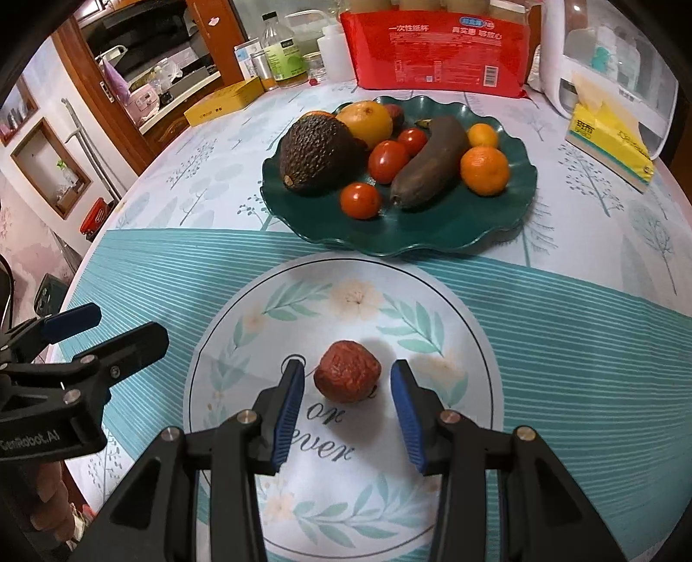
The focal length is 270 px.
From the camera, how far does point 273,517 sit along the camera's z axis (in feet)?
0.361

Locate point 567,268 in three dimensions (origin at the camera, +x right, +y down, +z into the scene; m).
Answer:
(0.160, -0.021, 0.143)

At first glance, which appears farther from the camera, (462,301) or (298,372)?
(462,301)

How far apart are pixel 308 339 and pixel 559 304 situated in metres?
0.167

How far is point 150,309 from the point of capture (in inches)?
7.93

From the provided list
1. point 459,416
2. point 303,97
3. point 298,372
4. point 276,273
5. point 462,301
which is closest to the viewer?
point 459,416

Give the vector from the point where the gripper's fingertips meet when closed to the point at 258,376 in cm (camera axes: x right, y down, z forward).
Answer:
(-5.6, 1.3, 2.4)

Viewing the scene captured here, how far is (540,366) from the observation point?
0.121m

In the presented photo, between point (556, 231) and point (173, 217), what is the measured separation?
0.399m

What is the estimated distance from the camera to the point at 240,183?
25.8 centimetres

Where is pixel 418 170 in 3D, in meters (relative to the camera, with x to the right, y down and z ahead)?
(0.048, -0.086, 0.161)

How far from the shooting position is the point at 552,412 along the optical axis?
107 millimetres

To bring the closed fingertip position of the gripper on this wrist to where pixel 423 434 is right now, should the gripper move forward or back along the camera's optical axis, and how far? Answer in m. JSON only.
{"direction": "back", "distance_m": 0.055}

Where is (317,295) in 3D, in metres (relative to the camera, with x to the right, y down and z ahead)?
(-0.019, -0.002, 0.172)

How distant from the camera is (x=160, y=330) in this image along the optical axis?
0.342ft

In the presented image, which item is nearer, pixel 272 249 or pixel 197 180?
pixel 272 249

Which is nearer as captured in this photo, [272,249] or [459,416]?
[459,416]

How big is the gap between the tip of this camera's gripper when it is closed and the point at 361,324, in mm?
35

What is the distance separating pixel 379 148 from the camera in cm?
17.9

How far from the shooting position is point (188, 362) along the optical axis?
6.60 inches

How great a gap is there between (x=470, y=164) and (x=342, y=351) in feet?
0.515

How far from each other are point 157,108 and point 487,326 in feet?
5.407

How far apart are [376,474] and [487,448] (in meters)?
0.073

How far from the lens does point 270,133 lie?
309mm

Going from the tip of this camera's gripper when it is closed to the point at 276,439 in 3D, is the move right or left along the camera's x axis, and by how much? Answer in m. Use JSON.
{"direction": "left", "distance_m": 0.024}

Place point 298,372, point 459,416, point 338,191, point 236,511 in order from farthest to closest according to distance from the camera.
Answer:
point 338,191
point 298,372
point 459,416
point 236,511

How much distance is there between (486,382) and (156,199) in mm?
459
